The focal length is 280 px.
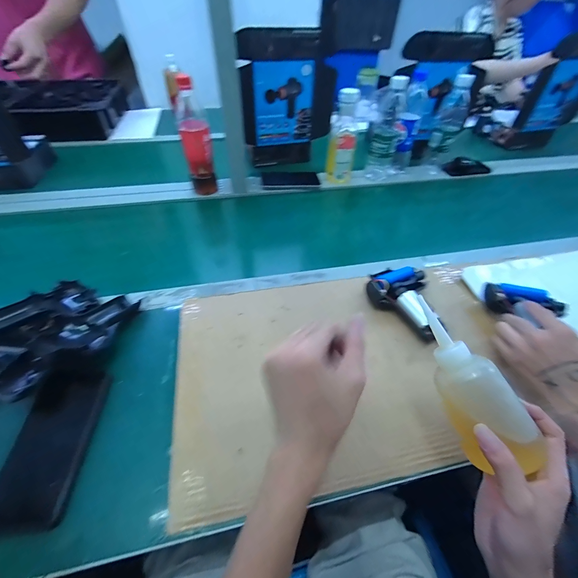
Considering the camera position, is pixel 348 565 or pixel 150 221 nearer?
pixel 348 565

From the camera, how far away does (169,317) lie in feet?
1.457

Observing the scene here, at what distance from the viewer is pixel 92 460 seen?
0.313 m

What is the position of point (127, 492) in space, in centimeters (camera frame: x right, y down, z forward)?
(-17.2, 21.8, 30.2)

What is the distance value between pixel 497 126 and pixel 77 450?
1415 mm

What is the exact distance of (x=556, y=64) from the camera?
2.600 feet

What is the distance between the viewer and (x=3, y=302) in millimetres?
520

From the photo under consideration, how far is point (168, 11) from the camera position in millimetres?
875

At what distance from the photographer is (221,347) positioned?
1.315 feet

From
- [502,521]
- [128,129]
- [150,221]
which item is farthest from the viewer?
[128,129]

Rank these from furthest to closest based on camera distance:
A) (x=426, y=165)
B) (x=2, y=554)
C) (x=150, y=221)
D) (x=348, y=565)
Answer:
(x=426, y=165) > (x=150, y=221) > (x=348, y=565) > (x=2, y=554)

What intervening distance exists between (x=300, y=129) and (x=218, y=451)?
0.801m

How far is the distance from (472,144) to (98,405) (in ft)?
4.616

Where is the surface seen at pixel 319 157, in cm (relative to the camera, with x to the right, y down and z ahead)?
(9.3, -39.9, 86.0)

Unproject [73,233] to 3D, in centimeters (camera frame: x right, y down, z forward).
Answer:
(-47.5, -12.3, 62.3)

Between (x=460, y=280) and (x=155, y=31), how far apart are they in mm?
1201

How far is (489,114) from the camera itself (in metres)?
1.065

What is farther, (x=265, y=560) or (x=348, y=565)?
(x=348, y=565)

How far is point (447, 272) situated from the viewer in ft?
1.729

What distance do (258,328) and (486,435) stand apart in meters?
0.286

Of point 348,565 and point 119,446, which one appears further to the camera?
point 348,565

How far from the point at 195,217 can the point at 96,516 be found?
0.627 meters

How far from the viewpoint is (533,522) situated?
22.2cm
